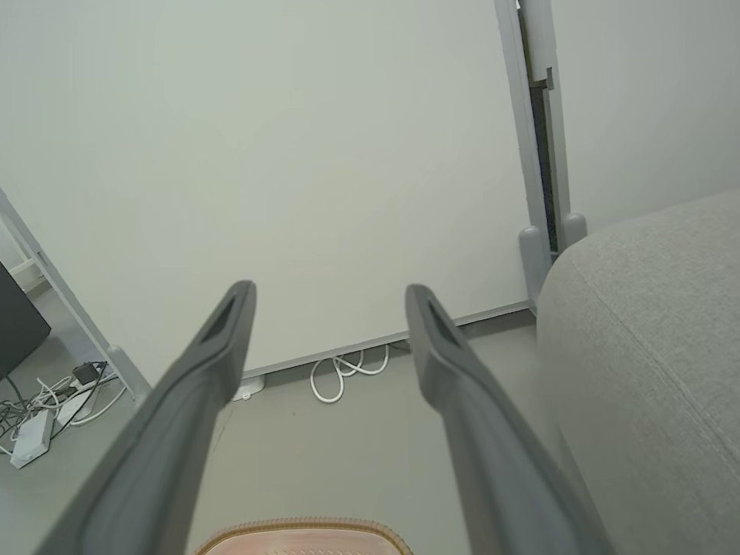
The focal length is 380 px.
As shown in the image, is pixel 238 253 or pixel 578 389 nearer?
pixel 578 389

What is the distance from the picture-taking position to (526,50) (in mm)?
609

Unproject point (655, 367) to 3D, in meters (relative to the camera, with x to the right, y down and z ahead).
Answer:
(0.211, 0.067, 0.292)

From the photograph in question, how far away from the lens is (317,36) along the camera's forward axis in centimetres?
57.5

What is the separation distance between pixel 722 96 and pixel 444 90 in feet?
1.48

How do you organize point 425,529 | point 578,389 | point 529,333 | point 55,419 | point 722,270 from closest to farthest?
point 722,270, point 578,389, point 425,529, point 529,333, point 55,419

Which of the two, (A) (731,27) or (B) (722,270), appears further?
(A) (731,27)

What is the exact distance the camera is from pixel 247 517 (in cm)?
64.0

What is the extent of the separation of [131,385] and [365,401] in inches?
23.21

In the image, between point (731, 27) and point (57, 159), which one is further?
point (57, 159)

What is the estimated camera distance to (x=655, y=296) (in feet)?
1.09

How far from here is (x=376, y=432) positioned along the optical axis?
2.403ft

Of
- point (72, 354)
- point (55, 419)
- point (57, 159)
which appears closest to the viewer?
point (57, 159)

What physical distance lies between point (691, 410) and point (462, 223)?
510mm

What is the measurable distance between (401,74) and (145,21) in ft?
1.37

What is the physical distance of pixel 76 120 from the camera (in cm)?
61.3

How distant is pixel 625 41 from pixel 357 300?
0.62 meters

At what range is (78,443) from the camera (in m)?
0.96

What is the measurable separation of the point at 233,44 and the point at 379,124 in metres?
0.27

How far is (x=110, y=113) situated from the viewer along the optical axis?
2.007 ft

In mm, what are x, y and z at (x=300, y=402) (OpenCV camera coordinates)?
(-161, 289, 858)

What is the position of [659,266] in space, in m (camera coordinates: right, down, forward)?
(0.260, -0.010, 0.356)

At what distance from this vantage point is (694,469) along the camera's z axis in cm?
23.9
